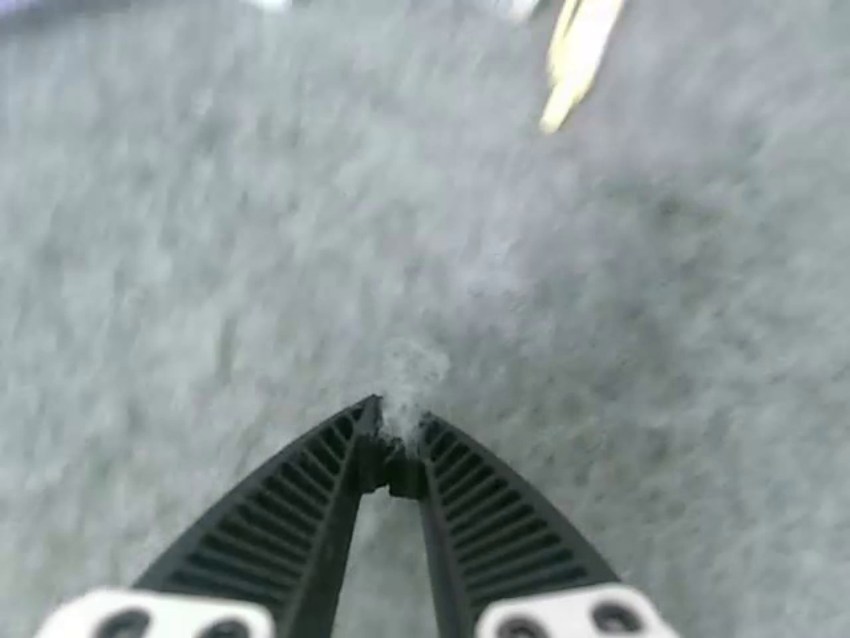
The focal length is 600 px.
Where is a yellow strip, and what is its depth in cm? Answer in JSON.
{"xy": [577, 60], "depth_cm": 15.9}
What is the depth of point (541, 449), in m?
0.141
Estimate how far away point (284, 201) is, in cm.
14.7
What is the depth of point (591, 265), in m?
0.152
